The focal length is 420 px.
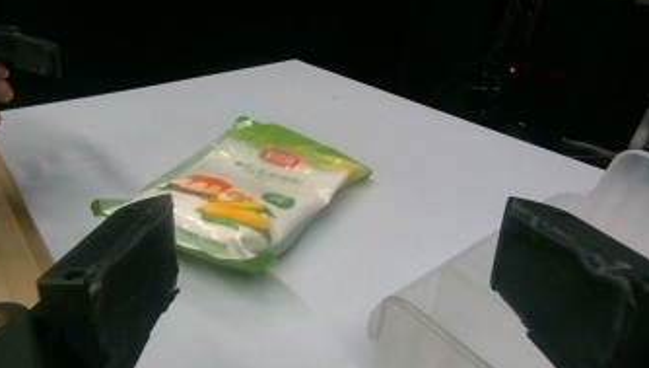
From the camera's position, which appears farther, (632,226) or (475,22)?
(475,22)

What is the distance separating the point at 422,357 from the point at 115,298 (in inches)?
4.79

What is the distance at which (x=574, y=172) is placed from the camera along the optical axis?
47.1cm

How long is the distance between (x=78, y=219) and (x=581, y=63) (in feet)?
6.242

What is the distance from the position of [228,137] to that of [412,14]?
6.030 ft

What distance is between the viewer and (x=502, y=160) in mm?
485

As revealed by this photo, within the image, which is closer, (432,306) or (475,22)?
(432,306)

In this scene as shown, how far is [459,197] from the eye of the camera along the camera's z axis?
40.6cm

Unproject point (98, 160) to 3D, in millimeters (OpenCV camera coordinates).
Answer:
(-236, -25, 424)

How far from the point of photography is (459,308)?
0.781 feet

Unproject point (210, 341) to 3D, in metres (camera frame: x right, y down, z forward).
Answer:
(-0.067, 0.093, 0.242)

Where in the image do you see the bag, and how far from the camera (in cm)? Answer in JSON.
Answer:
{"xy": [239, 191], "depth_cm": 31.1}

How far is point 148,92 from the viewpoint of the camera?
0.612m

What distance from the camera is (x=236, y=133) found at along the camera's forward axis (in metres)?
0.423

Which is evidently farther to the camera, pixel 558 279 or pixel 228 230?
pixel 228 230

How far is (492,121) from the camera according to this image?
1948 millimetres

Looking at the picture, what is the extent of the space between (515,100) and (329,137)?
1.693 m

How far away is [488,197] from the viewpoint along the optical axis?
0.410 meters
